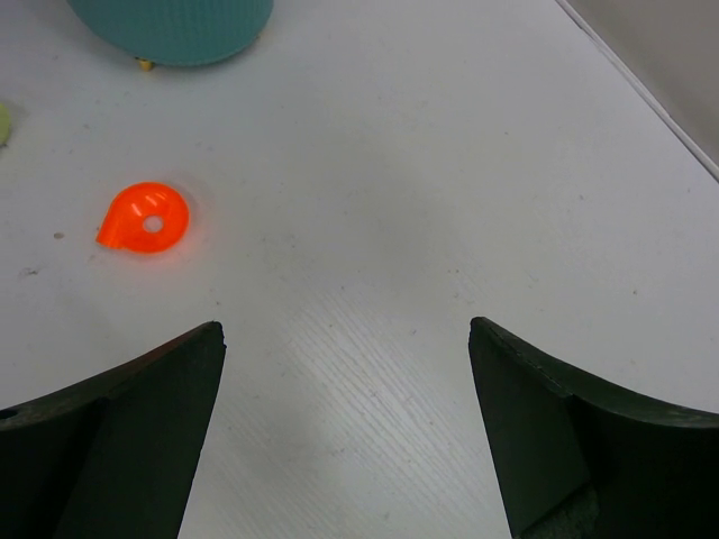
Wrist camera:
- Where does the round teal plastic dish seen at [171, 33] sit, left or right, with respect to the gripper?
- left
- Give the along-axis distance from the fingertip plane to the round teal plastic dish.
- 218 millimetres
